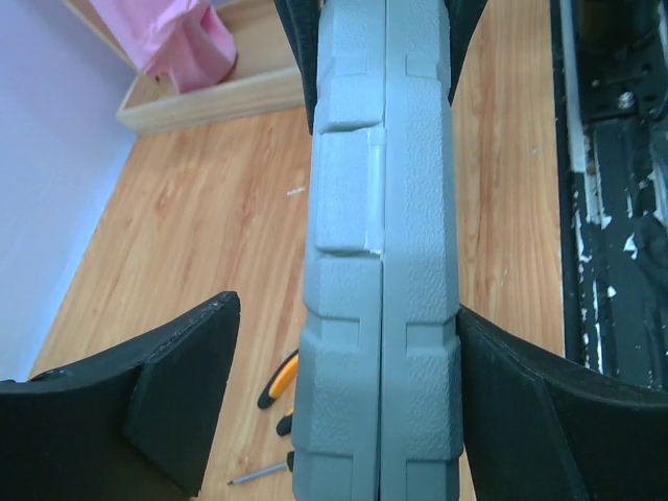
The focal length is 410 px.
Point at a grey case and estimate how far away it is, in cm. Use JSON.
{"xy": [377, 425], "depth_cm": 10.7}
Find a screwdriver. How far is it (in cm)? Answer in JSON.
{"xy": [258, 474], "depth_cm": 37.2}
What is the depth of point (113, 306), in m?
0.581
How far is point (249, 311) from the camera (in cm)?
46.5
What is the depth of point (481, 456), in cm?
10.3
